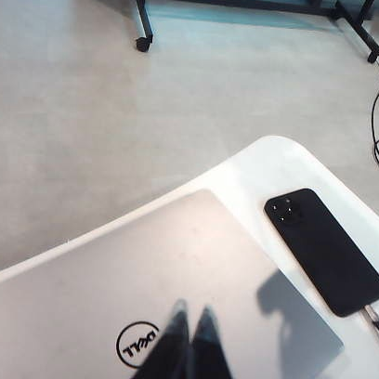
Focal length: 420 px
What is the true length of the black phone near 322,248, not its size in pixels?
Roughly 16.3 centimeters.
